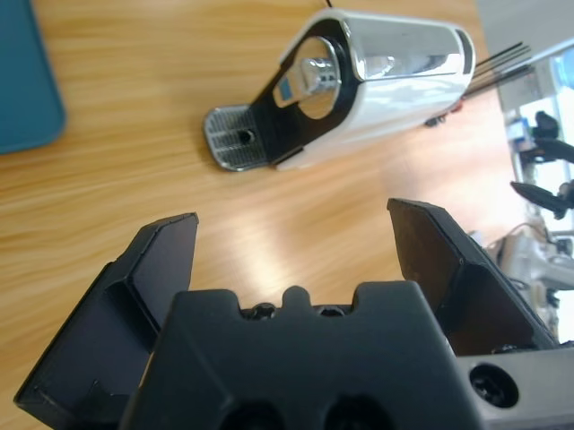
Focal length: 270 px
[request] Which one's further back, point <139, 317> or point <148, 141>? Tell me briefly.
[reply] point <148, 141>
[request] what depth is point <56, 268> at
Tell me briefly.
[reply] 275 mm.
[request] What depth does the camera see point <161, 98> at? Tell me briefly.
[reply] Approximately 332 mm.
